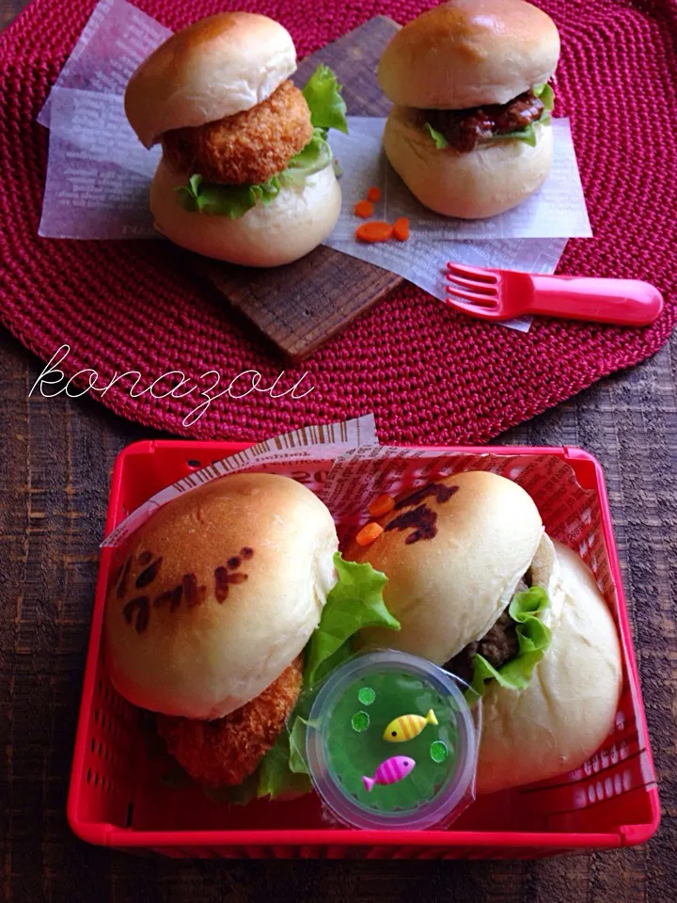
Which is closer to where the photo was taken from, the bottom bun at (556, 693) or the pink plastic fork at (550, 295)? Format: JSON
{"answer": "bottom bun"}
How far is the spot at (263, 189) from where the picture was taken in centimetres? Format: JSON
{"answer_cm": 44.6}
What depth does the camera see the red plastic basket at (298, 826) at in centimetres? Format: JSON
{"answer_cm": 37.0}
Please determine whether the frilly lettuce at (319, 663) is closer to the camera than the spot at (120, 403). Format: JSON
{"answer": true}
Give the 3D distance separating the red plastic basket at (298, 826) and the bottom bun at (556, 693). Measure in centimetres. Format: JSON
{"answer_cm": 8.8}
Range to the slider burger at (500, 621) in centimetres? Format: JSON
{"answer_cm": 35.8}
